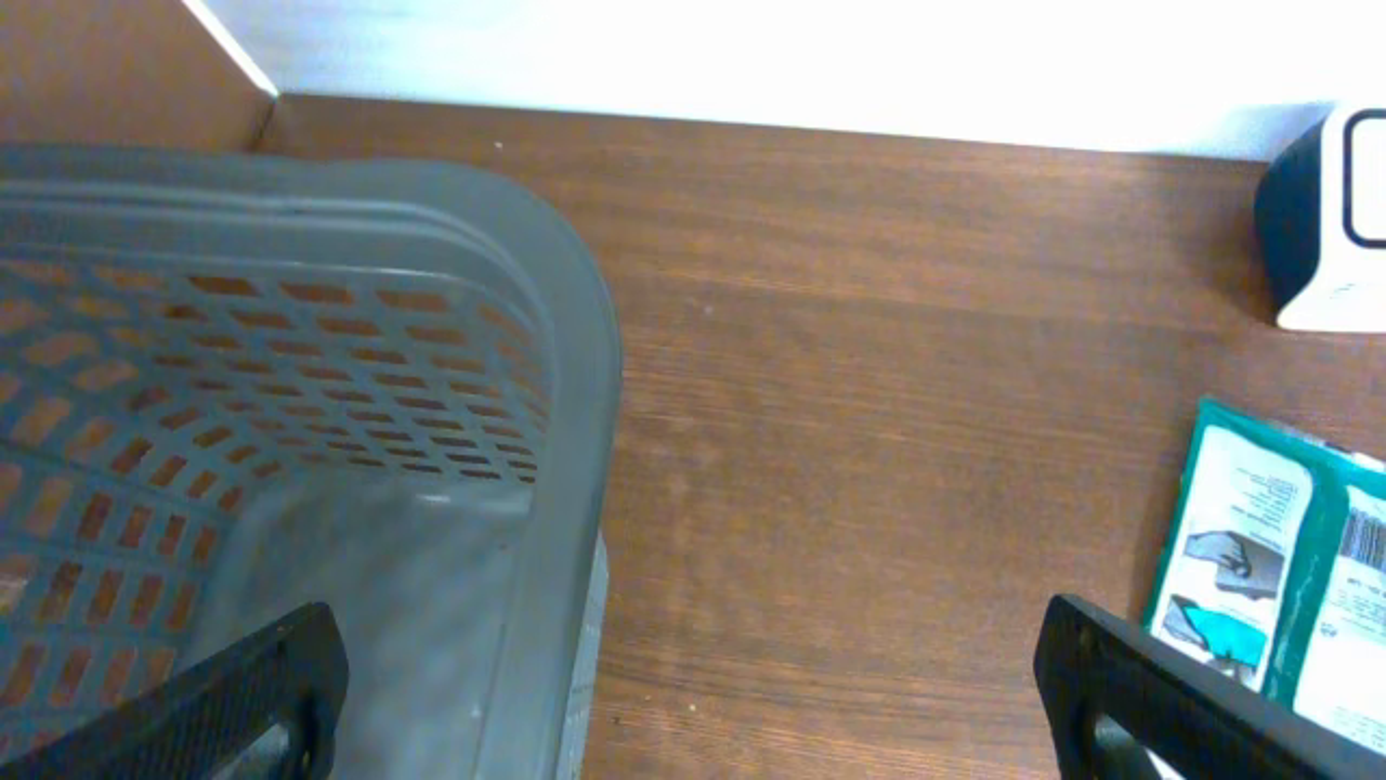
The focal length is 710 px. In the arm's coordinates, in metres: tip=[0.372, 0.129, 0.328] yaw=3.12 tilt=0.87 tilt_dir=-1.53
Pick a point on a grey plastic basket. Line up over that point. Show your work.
Grey plastic basket: at (299, 453)
Spot straight below the gripper: (730, 684)
Gap right in the picture ≈ -0.263 m
Gap up in the picture ≈ 0.127 m
Picture right, in the arm's axes = (cos(yaw), sin(yaw)) = (cos(3.12), sin(3.12)) = (-1.000, 0.022)
Picture up, in the arm's axes = (-sin(yaw), cos(yaw)) = (-0.022, -1.000)
Move = gap right · picture right + gap up · picture up = -0.263 · (-1.000, 0.022) + 0.127 · (-0.022, -1.000) = (0.260, -0.133) m
New position = tip + move = (0.372, 0.129) + (0.260, -0.133) = (0.632, -0.004) m
Length of the move = √(0.260² + (-0.133)²) = 0.292 m
Lined up already (within 0.02 m)? 0.292 ≥ 0.02, so no
